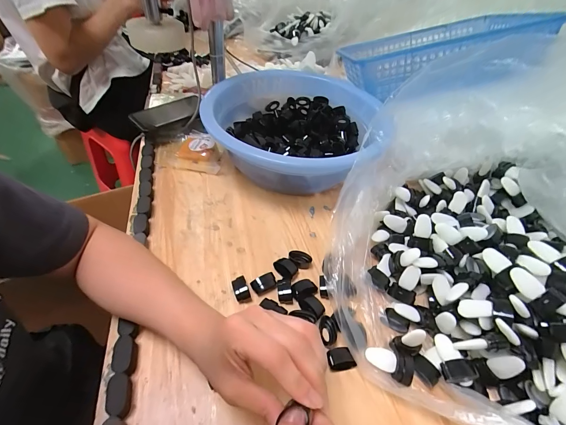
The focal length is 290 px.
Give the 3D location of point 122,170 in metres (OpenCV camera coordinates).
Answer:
(-0.581, -0.153, 1.032)

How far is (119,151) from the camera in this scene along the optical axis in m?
0.962

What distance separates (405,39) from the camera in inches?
34.31

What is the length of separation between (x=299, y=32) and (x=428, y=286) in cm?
91.7

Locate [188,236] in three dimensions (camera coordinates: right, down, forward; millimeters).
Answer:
(-147, 37, 442)

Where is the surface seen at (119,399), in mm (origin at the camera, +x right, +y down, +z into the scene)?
(-157, 179, 274)

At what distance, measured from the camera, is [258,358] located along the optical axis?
19.3 cm

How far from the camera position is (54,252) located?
0.287m

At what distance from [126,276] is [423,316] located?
0.357m

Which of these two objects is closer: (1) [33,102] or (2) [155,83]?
(2) [155,83]

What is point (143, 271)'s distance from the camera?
1.035 ft

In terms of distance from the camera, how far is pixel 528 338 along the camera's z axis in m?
0.308

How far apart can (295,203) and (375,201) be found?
5.73 inches

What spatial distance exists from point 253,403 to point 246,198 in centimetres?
34.8

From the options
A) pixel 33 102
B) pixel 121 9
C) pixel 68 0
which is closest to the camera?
pixel 68 0

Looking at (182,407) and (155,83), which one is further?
(155,83)

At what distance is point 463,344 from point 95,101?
39.38 inches

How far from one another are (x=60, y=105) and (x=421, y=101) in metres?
1.035

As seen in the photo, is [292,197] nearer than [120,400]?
No

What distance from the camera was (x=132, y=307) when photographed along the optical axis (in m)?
0.296

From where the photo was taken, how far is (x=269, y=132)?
0.633m

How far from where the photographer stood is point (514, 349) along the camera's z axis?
0.297 metres

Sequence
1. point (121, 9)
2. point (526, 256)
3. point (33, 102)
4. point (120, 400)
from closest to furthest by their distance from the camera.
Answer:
point (120, 400) → point (526, 256) → point (121, 9) → point (33, 102)
